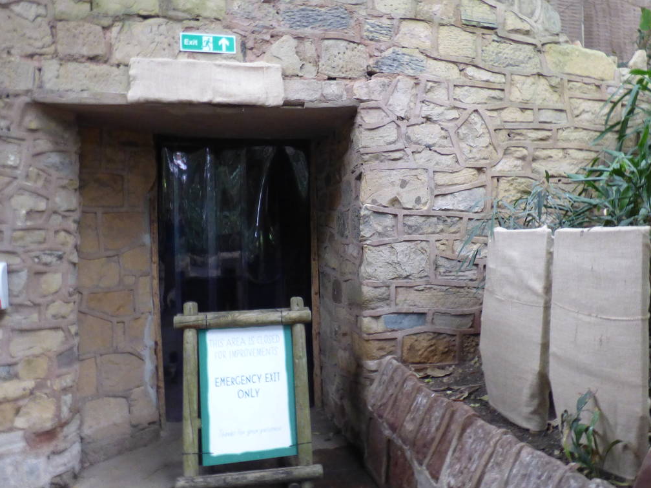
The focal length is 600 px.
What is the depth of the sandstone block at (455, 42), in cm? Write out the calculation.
Edge pixels: (438, 41), (476, 41)
Real size ≈ 24.0 cm
Apparent size = 476 - 438 = 38 px
Distance from the camera = focal length × real size / apparent size = 600 × 24.0 / 38 = 378.9 cm
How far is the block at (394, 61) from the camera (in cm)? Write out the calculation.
Edge pixels: (370, 64), (425, 68)
Real size ≈ 33.7 cm
Apparent size = √((425 - 370)² + (68 - 64)²) = 55 px
Distance from the camera = focal length × real size / apparent size = 600 × 33.7 / 55 = 367.6 cm
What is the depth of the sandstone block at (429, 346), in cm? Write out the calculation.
Edge pixels: (401, 348), (456, 347)
Real size ≈ 34.8 cm
Apparent size = √((456 - 401)² + (348 - 347)²) = 55 px
Distance from the camera = focal length × real size / apparent size = 600 × 34.8 / 55 = 379.6 cm
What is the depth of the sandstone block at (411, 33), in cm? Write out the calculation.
Edge pixels: (394, 38), (432, 38)
Real size ≈ 22.5 cm
Apparent size = 432 - 394 = 38 px
Distance from the camera = focal length × real size / apparent size = 600 × 22.5 / 38 = 355.3 cm
